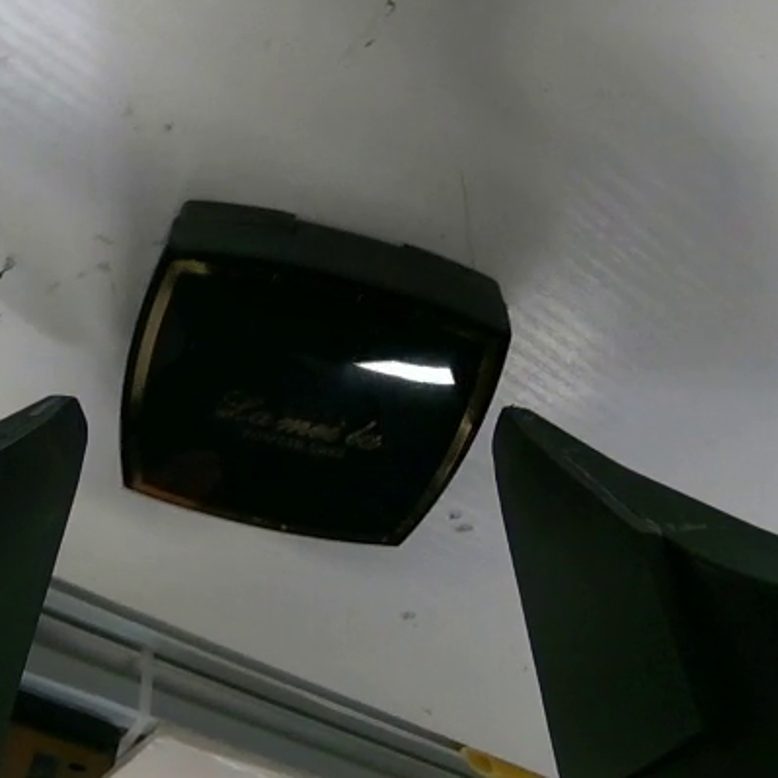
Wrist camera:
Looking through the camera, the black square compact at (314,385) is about 0.138 meters away.
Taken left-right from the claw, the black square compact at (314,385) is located 0.006 meters to the right.
